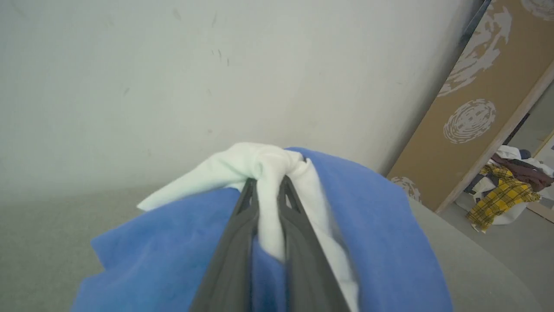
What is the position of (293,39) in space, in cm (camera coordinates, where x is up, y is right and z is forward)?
(24.2, 4.1, 46.0)

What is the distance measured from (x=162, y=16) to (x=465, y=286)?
0.64m

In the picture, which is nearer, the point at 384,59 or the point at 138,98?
the point at 138,98

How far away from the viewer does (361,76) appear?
62.6 centimetres

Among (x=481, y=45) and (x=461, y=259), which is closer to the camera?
(x=461, y=259)

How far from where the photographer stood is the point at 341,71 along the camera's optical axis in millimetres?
576

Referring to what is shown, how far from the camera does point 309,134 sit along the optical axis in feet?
2.13

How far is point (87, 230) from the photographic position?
24.9cm

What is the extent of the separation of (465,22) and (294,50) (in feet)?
2.32

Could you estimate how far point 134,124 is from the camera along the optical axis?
1.301 ft

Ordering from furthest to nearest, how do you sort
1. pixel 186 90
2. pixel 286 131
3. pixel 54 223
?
pixel 286 131
pixel 186 90
pixel 54 223

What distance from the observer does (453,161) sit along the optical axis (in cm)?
84.2

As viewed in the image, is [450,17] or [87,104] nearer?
[87,104]

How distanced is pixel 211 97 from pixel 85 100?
0.687 feet

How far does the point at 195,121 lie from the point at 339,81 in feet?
1.31

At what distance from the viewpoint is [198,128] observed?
1.518ft

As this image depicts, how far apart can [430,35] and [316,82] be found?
18.93 inches

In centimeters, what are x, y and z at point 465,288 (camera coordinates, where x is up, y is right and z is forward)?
(-21.3, 29.5, 30.8)

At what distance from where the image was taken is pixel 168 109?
0.41 m

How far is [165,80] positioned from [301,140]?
393mm

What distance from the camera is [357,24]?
0.52 metres

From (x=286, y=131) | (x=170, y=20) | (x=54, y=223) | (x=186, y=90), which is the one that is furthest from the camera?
(x=286, y=131)

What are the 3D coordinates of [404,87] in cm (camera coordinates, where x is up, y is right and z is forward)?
(23.4, 47.7, 77.1)
